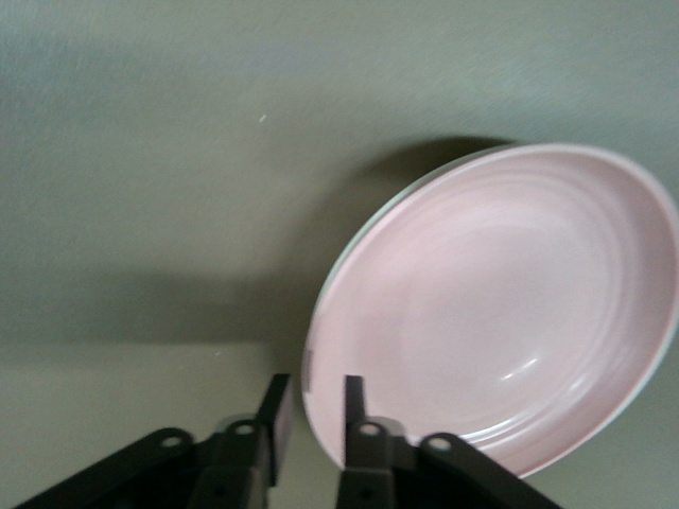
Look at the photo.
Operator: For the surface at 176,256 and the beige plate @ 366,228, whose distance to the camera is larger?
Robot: The surface at 176,256
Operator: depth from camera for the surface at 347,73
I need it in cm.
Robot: 16.9 centimetres
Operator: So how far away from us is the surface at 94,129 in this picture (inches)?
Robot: 6.4 inches
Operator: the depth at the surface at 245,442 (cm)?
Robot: 11.4 centimetres
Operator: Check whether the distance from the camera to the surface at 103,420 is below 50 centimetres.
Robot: Yes
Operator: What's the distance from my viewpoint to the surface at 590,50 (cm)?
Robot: 18.0 centimetres
